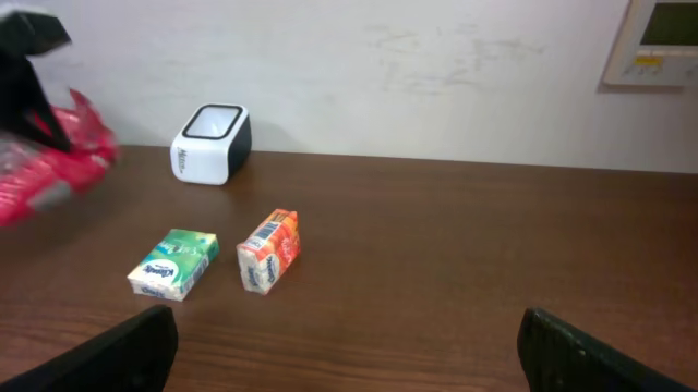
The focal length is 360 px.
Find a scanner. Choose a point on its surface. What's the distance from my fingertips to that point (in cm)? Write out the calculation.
Where the fingertips would meet: pixel (345, 324), depth ≈ 9.5 cm
Scanner: pixel (209, 144), depth ≈ 50.4 cm
Ahead = object depth − fingertip depth = 50.4 − 9.5 = 40.9 cm
Right of the fingertips ≈ -19.4 cm
Down from the fingertips ≈ -10.7 cm
Straight-line distance = √(ahead² + right² + down²) = √(40.9² + (-19.4)² + (-10.7)²) = 46.5 cm
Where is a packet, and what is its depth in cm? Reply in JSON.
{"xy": [49, 163], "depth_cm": 29.8}
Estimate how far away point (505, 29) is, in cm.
51.6
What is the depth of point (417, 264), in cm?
37.7
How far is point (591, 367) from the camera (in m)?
0.067
